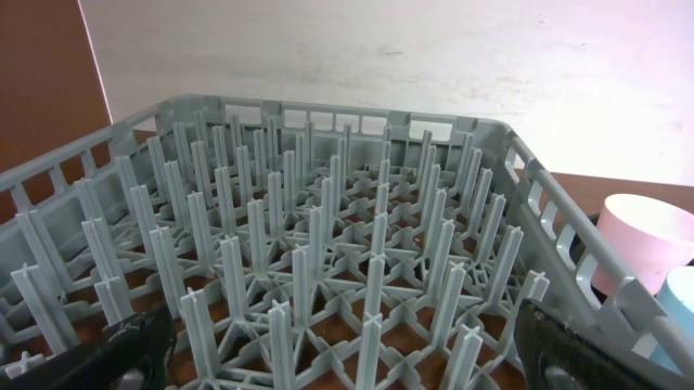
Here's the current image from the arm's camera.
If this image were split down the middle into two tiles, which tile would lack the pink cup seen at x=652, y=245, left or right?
left
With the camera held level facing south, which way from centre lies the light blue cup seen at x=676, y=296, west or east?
west
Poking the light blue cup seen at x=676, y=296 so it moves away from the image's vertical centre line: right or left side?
left
